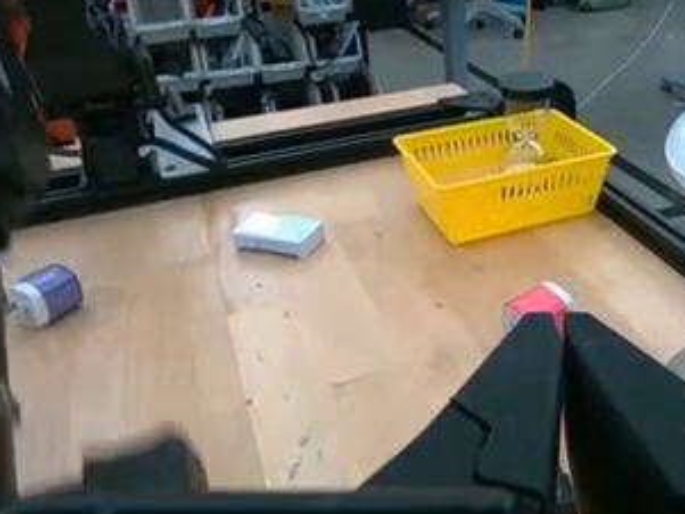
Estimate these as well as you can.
[INFO] sensor-to-surface at [611, 42] distance (centimetres): 359.2
[INFO] sensor-to-surface at [613, 85] distance (centimetres): 305.3
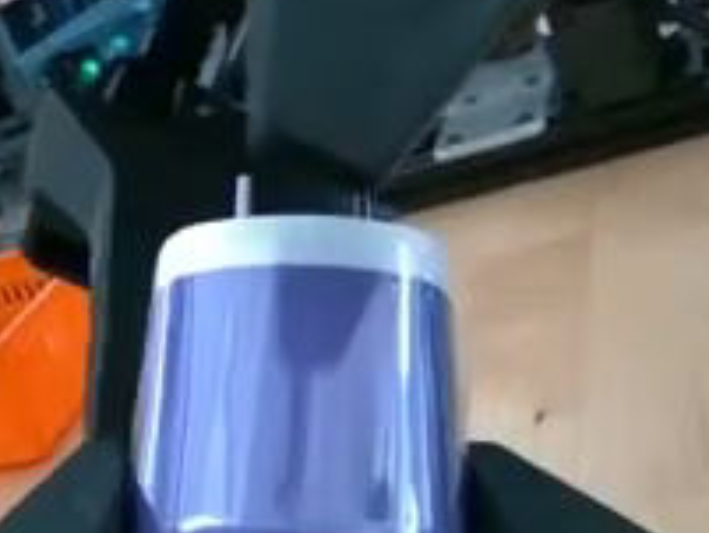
[INFO] sensor-to-surface at [365, 58] distance (centimetres): 9.7
[INFO] sensor-to-surface at [146, 241] distance (centimetres): 15.5
